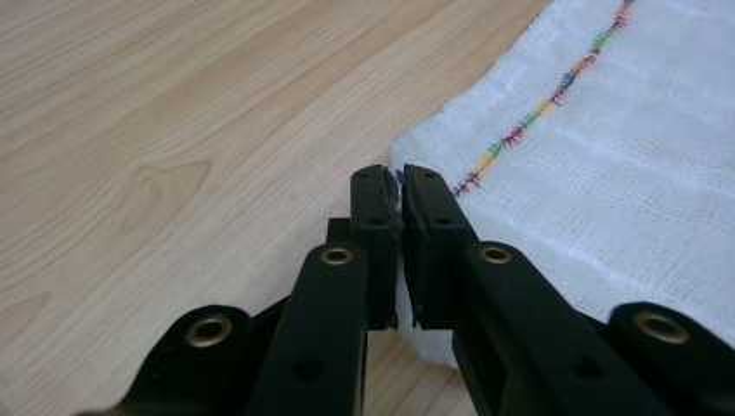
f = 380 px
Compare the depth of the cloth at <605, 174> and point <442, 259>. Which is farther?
Looks like the cloth at <605, 174>.
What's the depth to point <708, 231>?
Point <708, 231> sits about 13.1 cm away.
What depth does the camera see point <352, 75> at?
I'd say 16.2 cm.
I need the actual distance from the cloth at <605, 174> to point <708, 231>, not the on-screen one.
My estimate is 3.9 cm.
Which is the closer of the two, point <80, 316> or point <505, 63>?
Point <80, 316> sits closer.
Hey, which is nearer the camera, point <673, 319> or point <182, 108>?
Point <673, 319> is closest.
